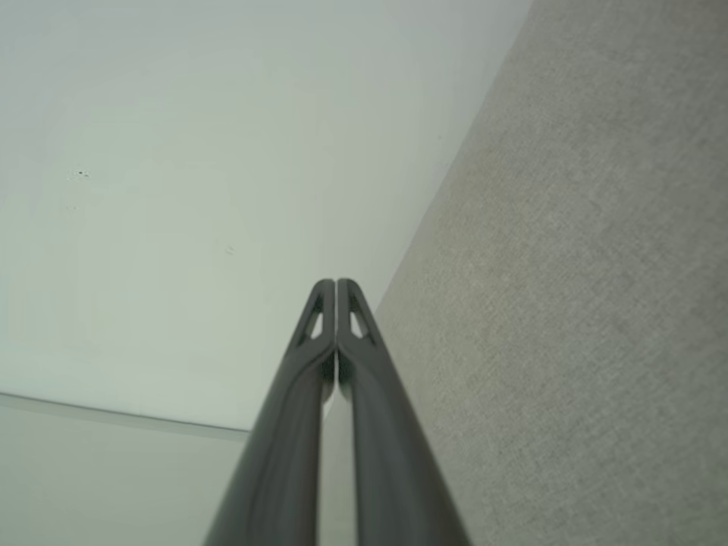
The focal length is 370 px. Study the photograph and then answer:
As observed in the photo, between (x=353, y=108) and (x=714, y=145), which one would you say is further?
(x=353, y=108)

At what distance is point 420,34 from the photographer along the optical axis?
0.506 m

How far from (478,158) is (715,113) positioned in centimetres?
19.5

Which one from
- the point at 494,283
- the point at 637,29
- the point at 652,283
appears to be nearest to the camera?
the point at 652,283

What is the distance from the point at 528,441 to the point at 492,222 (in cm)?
15.2

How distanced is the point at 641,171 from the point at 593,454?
0.131m

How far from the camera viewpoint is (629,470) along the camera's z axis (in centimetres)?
15.6

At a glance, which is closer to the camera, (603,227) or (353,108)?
(603,227)

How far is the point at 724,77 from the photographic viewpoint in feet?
0.494

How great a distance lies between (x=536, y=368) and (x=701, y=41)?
168 mm

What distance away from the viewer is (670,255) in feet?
0.519

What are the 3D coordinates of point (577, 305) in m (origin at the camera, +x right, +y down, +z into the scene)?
(0.108, 0.016, 0.196)

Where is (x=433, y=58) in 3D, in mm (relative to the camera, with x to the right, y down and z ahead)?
(96, -303, 521)

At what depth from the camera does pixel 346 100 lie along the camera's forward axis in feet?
1.783

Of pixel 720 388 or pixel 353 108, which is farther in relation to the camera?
pixel 353 108

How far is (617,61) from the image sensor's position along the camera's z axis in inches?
8.09

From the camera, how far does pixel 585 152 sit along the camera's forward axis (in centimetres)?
21.3

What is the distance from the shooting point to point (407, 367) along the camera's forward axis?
368mm

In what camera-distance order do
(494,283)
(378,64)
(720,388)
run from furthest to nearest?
1. (378,64)
2. (494,283)
3. (720,388)

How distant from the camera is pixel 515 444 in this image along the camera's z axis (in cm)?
21.2

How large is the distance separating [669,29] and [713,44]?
0.029 m

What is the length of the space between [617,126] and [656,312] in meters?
0.099

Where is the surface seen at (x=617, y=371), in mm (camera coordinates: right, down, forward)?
(110, 43, 169)
